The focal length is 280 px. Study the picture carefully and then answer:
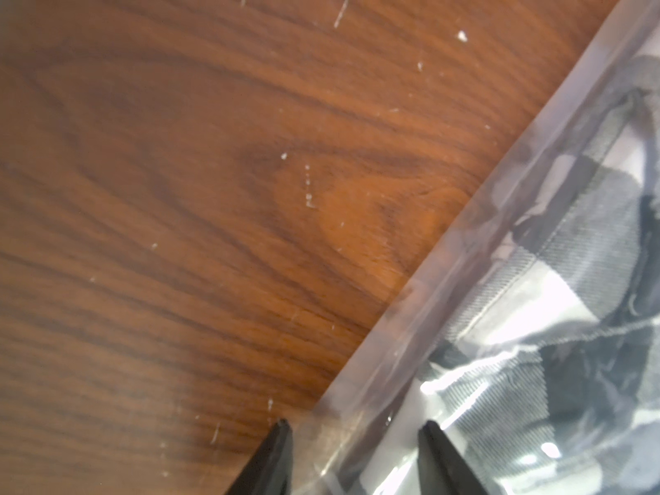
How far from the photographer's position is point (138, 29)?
0.259ft

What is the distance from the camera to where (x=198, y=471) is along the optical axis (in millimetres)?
88

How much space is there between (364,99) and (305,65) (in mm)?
20

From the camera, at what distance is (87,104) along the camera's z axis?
78 mm

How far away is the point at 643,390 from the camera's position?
0.294ft

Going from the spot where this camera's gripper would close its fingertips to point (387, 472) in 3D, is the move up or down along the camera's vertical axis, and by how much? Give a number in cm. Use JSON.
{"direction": "down", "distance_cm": 2.0}

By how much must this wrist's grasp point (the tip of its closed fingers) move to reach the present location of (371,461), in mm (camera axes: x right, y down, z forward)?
(7, 17, 3)

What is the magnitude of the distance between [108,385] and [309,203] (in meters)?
0.07

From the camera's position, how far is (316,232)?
90 mm

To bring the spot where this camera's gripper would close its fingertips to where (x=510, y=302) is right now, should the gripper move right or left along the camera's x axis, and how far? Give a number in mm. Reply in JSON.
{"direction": "right", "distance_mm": 53}

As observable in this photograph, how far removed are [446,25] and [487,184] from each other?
0.05 meters

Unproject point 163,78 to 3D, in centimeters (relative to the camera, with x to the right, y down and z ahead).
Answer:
(-4.4, -4.2, 8.1)

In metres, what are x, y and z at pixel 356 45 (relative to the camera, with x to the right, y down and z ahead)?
(0.009, -0.058, 0.088)

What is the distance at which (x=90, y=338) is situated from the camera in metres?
0.08

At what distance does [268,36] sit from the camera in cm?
8.4

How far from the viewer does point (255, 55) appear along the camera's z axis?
84 millimetres

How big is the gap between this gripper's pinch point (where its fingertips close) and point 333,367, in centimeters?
1.8

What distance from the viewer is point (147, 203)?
0.08 m

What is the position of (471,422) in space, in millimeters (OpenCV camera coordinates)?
(52, 59, 94)

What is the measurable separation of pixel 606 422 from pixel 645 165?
8.6 centimetres

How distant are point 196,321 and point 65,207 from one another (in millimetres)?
42

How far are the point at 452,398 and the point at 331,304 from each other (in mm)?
54
